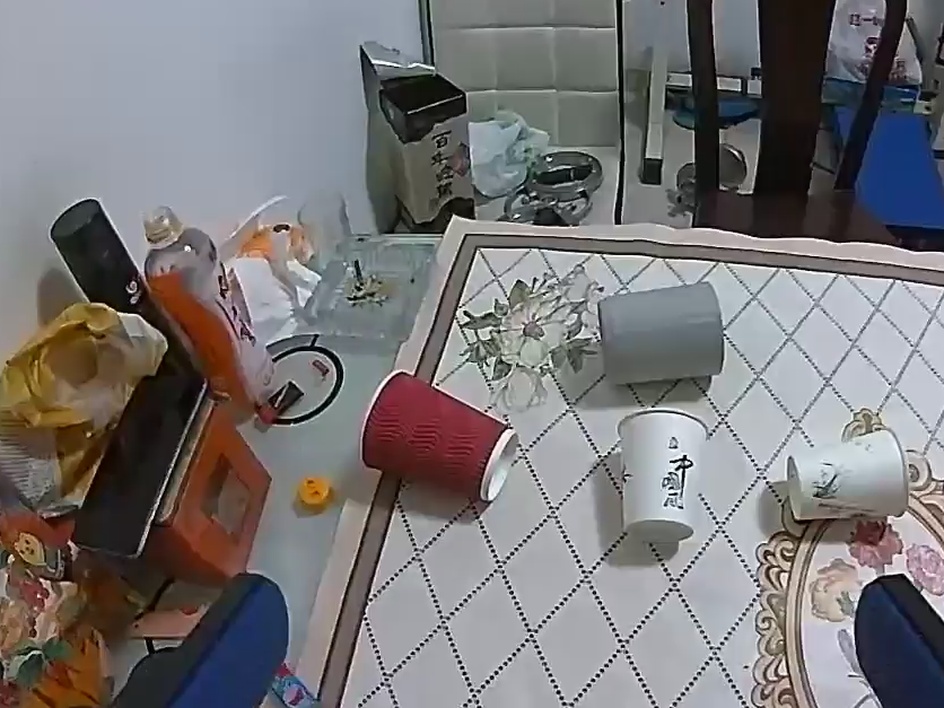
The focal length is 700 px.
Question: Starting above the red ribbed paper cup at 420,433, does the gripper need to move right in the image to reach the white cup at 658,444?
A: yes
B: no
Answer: A

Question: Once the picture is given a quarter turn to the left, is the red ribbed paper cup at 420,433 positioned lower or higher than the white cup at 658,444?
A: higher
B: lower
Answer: B

